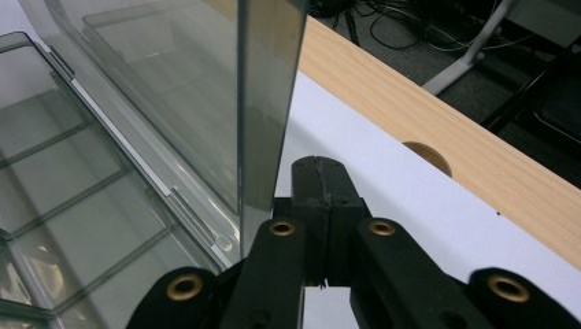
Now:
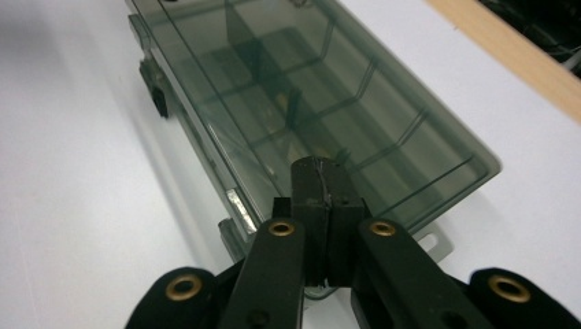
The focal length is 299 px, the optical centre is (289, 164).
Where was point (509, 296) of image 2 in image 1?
on the gripper
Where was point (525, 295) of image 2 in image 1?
on the gripper
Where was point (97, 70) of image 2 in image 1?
out of view
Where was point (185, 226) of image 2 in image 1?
out of view
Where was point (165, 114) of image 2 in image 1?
out of view
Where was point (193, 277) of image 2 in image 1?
on the gripper
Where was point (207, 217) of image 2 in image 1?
out of view
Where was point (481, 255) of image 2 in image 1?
out of view
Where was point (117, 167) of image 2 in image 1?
out of view
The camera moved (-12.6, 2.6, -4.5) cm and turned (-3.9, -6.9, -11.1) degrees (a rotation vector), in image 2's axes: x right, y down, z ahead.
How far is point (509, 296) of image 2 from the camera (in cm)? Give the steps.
Same point in image 1: it moves with the camera, so can't triangulate
Depth ≈ 5.5 cm
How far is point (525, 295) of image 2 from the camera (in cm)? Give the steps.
Same point in image 1: it moves with the camera, so can't triangulate
Depth ≈ 5.5 cm
